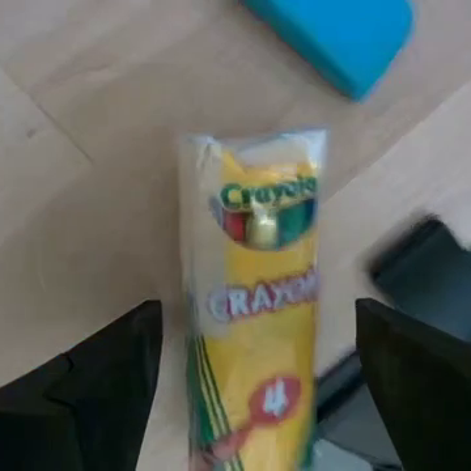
To slide the yellow Crayola packet located at (249,178) toward the blue block located at (346,33), which way do I push it, left or right, from the camera's view?
Answer:
right
Using the usual image convention with the origin at the top-left corner, which has a smaller row index: the blue block located at (346,33) or the yellow Crayola packet located at (249,178)?
Answer:
the blue block
Which direction, left or right, must x grow across the image so that the yellow Crayola packet located at (249,178) gets a larger x than the blue block located at (346,33)?
Answer:
left
Treating the picture as a map oriented with south at the top, which is further south: the blue block located at (346,33) or the yellow Crayola packet located at (249,178)?
Answer:
the blue block
